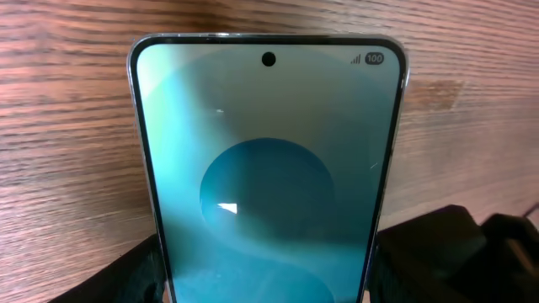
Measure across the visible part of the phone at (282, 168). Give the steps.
Actual size: about 6.7 cm
Endpoints: (146, 168), (387, 168)
Apparent size = 387 - 146 = 241 px
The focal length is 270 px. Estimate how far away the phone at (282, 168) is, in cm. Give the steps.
Depth = focal length * actual size / apparent size = 270 * 6.7 / 241 = 7.5 cm
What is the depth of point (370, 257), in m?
0.090
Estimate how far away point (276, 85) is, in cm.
6.6
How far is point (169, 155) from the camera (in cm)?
7.1
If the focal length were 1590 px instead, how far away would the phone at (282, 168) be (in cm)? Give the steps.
Depth = focal length * actual size / apparent size = 1590 * 6.7 / 241 = 44.2 cm
